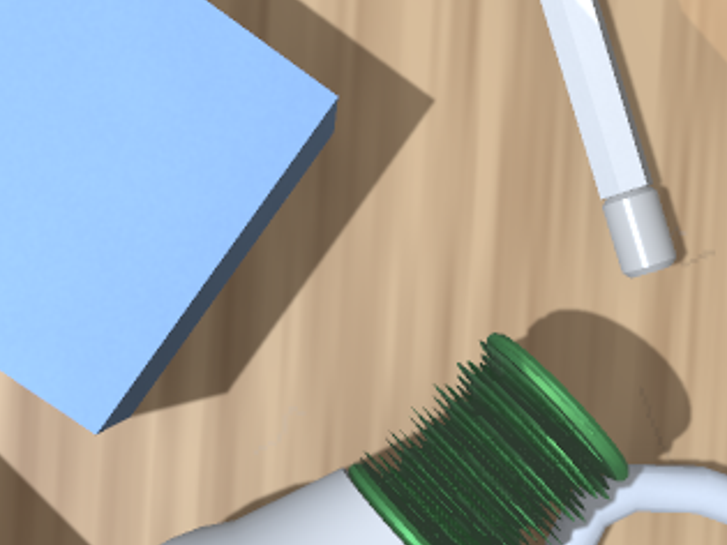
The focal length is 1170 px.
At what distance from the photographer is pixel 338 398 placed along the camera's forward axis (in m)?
0.17

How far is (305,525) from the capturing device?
0.444ft

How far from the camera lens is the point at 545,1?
166mm

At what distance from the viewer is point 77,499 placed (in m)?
0.17

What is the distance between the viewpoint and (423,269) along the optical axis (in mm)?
169

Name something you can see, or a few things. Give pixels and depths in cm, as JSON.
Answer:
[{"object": "block", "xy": [72, 165], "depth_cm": 14.1}, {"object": "pencil", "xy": [580, 33], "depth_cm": 16.4}]

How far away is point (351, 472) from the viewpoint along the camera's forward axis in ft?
0.47

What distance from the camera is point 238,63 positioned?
0.467 ft
